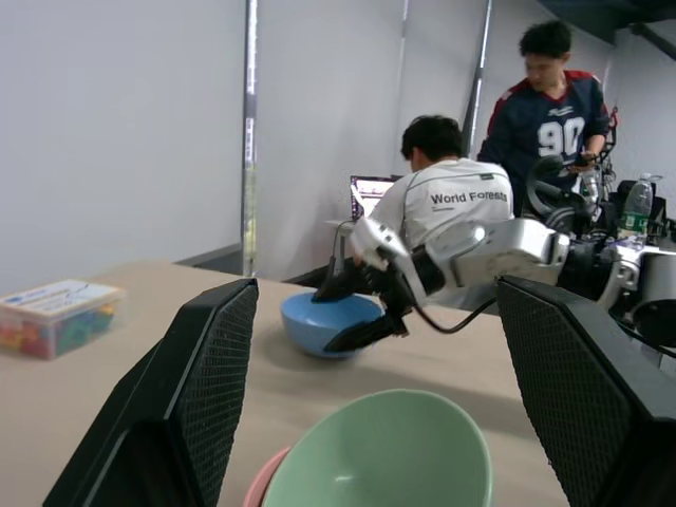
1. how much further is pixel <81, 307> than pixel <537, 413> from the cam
428 mm
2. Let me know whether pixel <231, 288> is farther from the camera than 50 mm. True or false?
True
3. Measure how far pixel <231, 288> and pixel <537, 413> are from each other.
68 mm
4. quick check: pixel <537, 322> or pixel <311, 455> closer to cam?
Pixel <537, 322>
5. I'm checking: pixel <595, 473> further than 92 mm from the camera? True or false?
False
